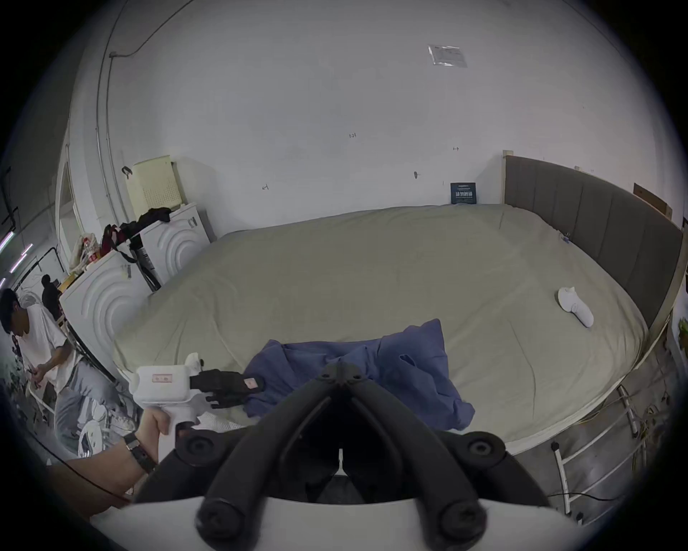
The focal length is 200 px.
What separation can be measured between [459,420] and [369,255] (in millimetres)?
561

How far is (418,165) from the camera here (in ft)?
3.475

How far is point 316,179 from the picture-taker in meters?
1.196

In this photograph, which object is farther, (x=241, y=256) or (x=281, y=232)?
(x=281, y=232)

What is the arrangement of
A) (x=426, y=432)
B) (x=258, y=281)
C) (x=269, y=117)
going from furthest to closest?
1. (x=269, y=117)
2. (x=258, y=281)
3. (x=426, y=432)

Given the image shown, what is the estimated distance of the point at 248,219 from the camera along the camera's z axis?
140.5 cm

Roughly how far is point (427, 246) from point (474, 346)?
0.414 m

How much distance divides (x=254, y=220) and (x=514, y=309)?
62.13 inches

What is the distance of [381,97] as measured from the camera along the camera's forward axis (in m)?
0.864

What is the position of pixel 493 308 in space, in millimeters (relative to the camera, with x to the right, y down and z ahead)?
(343, 74, 382)

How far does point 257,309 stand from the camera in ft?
1.760

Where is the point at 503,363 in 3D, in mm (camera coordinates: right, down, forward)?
(290, 160, 273)

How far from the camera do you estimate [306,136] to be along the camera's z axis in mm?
1050

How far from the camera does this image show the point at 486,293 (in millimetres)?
426

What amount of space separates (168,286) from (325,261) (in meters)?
0.884

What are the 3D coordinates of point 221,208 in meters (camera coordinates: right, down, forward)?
(-0.978, -0.535, 1.385)

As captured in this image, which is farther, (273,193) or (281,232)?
(273,193)

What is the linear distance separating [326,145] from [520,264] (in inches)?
45.59

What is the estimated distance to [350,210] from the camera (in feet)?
4.191

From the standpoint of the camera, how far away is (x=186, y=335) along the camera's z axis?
0.486m

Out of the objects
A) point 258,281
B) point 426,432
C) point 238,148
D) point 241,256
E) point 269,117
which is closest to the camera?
point 426,432

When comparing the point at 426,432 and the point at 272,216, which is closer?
the point at 426,432

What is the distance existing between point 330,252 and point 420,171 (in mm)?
812
